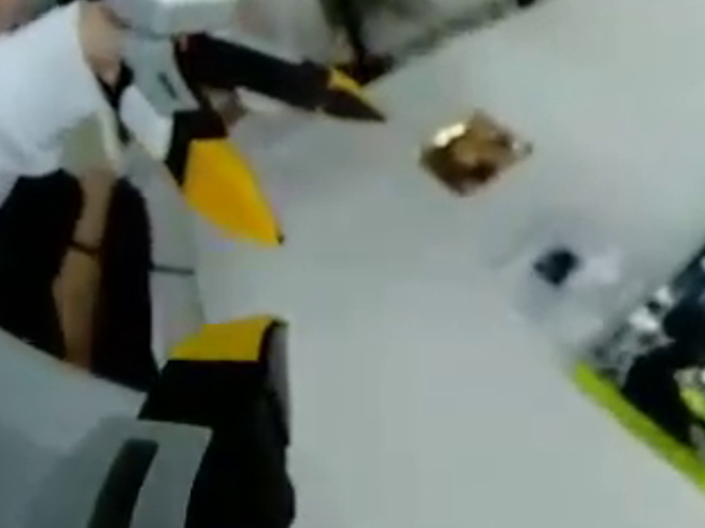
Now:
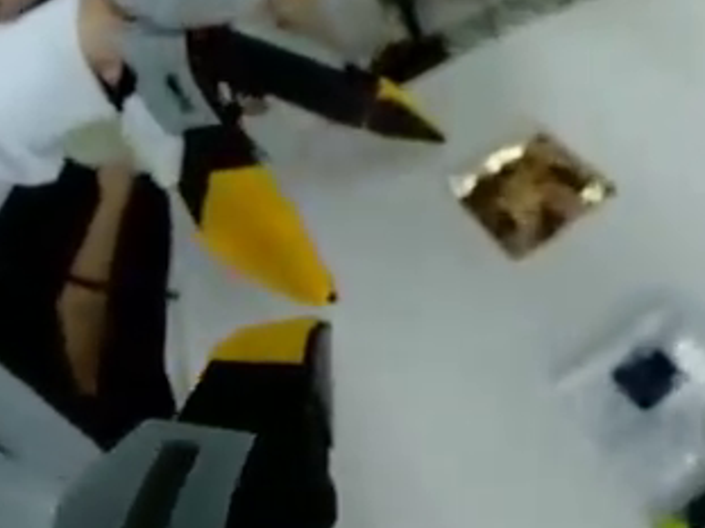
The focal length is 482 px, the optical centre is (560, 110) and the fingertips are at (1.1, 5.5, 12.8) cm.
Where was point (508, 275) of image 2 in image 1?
[451, 209]
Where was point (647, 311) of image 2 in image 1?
[559, 225]
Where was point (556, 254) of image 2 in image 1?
[489, 193]
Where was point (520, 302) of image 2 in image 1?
[460, 226]
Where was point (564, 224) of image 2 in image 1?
[496, 173]
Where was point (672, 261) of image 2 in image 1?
[580, 193]
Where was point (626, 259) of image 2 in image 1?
[544, 193]
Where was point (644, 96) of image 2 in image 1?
[559, 84]
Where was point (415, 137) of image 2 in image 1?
[365, 118]
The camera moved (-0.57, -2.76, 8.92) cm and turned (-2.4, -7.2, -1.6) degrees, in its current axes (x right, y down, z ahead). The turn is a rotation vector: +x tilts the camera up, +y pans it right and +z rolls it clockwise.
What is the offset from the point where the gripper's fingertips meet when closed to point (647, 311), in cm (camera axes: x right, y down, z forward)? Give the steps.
In image 1: (559, 225)
Lens distortion: too large to triangulate
Depth by eye ≈ 18.2 cm
Right of the camera ≈ 3.5 cm
Down from the camera ≈ 8.2 cm
Offset = (right, down, depth) - fingertips = (3.5, 8.2, 18.2) - (1.1, 5.5, 12.8) = (2.4, 2.7, 5.4) cm
If I closed now, would that point be between the fingertips? no
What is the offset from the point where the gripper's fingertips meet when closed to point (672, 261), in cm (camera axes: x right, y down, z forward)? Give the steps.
In image 1: (580, 193)
Lens distortion: too large to triangulate
Depth by eye ≈ 19.8 cm
Right of the camera ≈ 4.9 cm
Down from the camera ≈ 6.6 cm
Offset = (right, down, depth) - fingertips = (4.9, 6.6, 19.8) - (1.1, 5.5, 12.8) = (3.8, 1.1, 7.0) cm
If I closed now, would that point be between the fingertips? no
